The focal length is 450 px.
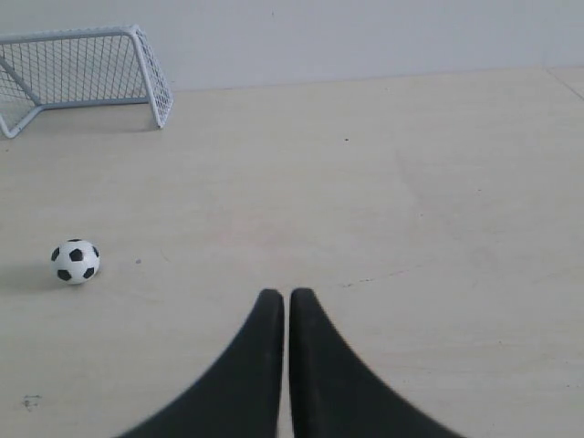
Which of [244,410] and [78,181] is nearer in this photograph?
[244,410]

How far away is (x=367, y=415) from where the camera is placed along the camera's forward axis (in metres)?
0.064

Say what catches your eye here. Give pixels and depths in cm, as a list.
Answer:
- goal (83, 72): 63.6 cm
- ball (76, 261): 34.7 cm

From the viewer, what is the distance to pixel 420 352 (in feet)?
0.970

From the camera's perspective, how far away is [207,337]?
1.042 feet

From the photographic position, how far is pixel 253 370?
0.254ft

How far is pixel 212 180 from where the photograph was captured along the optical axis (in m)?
0.480

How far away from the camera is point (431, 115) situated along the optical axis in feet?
1.857

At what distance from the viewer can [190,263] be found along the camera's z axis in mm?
379

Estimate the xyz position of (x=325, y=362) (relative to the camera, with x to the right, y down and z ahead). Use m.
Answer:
(0.006, 0.029, 0.081)

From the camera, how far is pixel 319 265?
0.365 metres

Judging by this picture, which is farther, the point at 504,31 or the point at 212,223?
the point at 504,31

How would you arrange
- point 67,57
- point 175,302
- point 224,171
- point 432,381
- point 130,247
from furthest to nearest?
1. point 67,57
2. point 224,171
3. point 130,247
4. point 175,302
5. point 432,381

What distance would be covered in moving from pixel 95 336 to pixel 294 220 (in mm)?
187

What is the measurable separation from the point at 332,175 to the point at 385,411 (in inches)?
16.14

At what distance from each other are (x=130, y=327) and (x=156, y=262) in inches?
2.62

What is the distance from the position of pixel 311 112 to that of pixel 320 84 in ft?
0.310

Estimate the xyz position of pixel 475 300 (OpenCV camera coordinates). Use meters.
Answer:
(0.134, 0.073, 0.327)
